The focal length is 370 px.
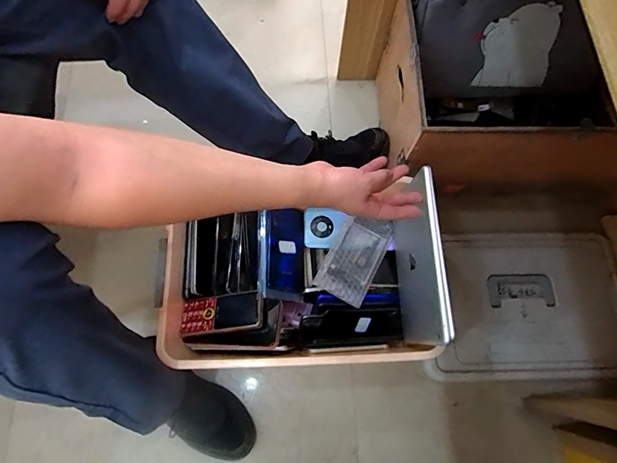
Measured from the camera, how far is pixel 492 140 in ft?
1.969

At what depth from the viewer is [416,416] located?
2.173 feet

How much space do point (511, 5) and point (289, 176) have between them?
53.8cm

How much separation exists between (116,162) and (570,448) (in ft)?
2.680

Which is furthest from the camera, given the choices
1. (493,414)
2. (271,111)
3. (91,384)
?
(493,414)

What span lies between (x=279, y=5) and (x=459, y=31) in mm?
501

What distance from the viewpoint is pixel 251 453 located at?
0.643 meters

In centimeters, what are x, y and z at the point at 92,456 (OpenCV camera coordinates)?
(-37.9, 39.4, 64.5)

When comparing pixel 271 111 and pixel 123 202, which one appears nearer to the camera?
pixel 123 202

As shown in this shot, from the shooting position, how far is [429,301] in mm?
594

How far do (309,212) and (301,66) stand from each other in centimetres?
43.7

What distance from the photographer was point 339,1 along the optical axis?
92.3 cm

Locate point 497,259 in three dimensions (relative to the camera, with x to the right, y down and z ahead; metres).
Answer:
(0.374, 0.056, 0.728)

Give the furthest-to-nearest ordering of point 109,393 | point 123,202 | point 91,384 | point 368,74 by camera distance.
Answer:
point 368,74, point 109,393, point 91,384, point 123,202

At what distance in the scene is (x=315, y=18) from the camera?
0.929 metres

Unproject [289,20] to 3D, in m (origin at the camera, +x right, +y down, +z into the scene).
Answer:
(-0.049, -0.537, 0.937)

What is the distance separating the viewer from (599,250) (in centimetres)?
73.8

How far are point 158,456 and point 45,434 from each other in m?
0.202

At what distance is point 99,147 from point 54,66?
0.224 metres

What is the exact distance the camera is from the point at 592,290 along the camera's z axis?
0.719m

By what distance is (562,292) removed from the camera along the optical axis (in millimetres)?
714

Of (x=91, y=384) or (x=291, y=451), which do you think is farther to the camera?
(x=291, y=451)

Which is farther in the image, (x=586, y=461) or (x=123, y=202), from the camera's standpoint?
(x=586, y=461)
